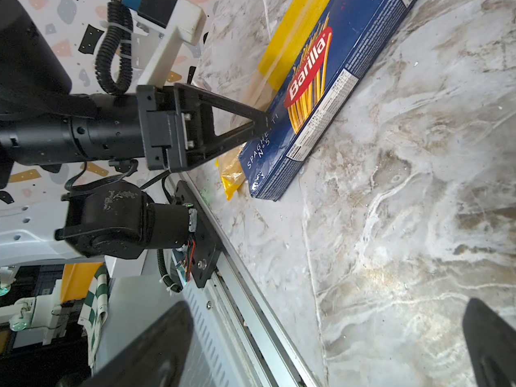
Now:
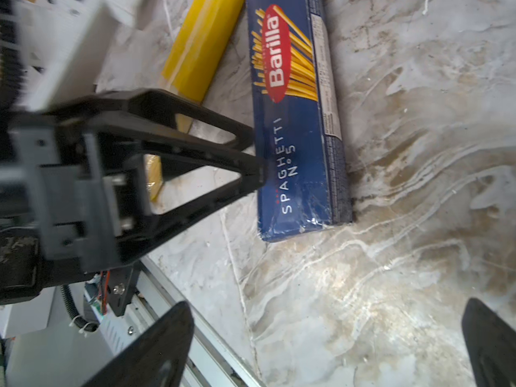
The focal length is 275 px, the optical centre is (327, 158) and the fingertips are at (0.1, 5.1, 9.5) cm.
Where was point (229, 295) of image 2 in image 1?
[304, 304]
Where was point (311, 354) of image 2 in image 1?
out of view
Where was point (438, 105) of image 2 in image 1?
out of view
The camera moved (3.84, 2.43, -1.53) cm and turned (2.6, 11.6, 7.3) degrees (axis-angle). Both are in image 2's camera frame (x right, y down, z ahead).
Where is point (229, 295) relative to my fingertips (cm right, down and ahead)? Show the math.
In image 1: (304, 304)
Lens distortion: small
Without the rotation = (304, 304) rotated by (-2.6, -11.6, -7.3) degrees = (266, 331)
Parallax in x = 266 - 229 = 37 px
Pixels from centre = 266 - 327 = -61 px
Depth = (focal length * move right - pixels from centre * move ahead) / parallax = (275 * 3.84 - (-61) * (-1.53)) / 37 = (1056 - 93.33) / 37 = 962.67 / 37 = 26.0 cm
Right of the camera ~ -9.4 cm
Down from the camera ~ 12.1 cm
From the fingertips = (right, down, depth) - fingertips = (-9.4, 12.1, 26.0) - (0.1, 5.1, 9.5) = (-9.5, 7.0, 16.5) cm
Between the fingers? no
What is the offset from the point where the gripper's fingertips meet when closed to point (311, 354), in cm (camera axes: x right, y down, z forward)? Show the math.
In image 1: out of view, so can't triangulate
Estimated depth ~ 20.9 cm
Right of the camera ~ -1.3 cm
Down from the camera ~ 13.9 cm
From the fingertips = (right, down, depth) - fingertips = (-1.3, 13.9, 20.9) - (0.1, 5.1, 9.5) = (-1.4, 8.8, 11.4) cm
Between the fingers? no
